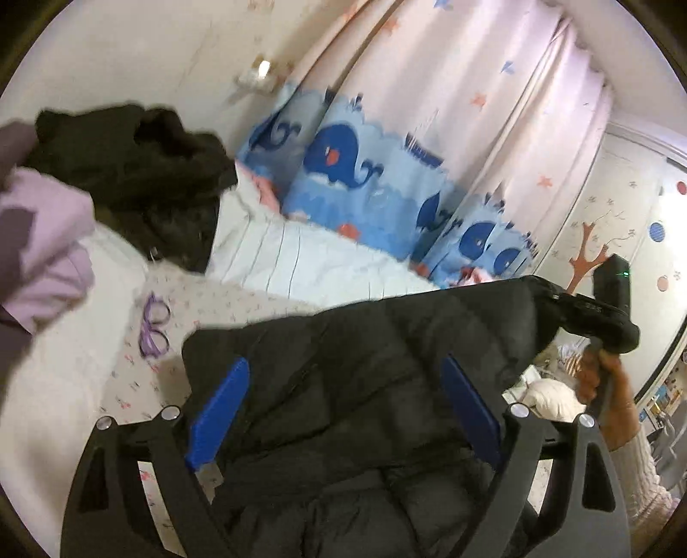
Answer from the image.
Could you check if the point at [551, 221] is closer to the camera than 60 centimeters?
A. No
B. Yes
A.
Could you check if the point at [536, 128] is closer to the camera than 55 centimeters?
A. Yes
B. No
B.
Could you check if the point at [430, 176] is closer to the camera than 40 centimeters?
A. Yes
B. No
B.
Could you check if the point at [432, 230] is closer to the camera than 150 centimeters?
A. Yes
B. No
A.
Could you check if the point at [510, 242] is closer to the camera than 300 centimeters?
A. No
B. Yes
B.
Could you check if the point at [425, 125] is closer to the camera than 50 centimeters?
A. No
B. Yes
A.
